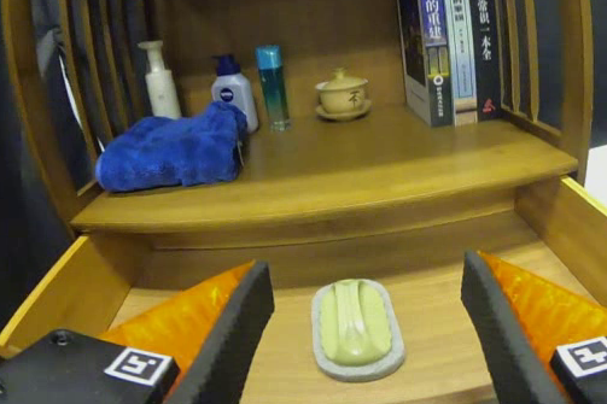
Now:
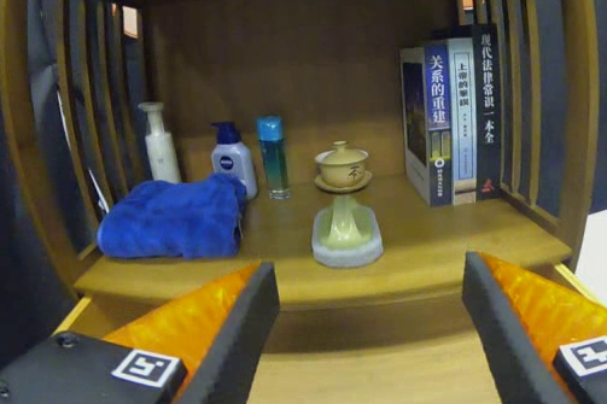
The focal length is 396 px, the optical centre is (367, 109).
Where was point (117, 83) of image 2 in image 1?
[117, 24]
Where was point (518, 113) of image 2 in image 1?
[513, 30]
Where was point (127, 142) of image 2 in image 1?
[127, 82]
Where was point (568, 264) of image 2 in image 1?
[576, 177]
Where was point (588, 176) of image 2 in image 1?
[587, 77]
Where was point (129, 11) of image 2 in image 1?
out of view
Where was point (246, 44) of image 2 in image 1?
out of view
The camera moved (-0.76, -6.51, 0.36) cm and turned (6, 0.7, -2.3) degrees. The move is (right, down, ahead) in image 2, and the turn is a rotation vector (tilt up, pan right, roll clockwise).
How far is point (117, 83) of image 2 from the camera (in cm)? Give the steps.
In image 1: (117, 24)
Lens distortion: too large to triangulate
Depth by eye ≈ 50.1 cm
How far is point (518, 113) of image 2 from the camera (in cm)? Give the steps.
In image 1: (513, 30)
Lens distortion: too large to triangulate
Depth by eye ≈ 47.7 cm
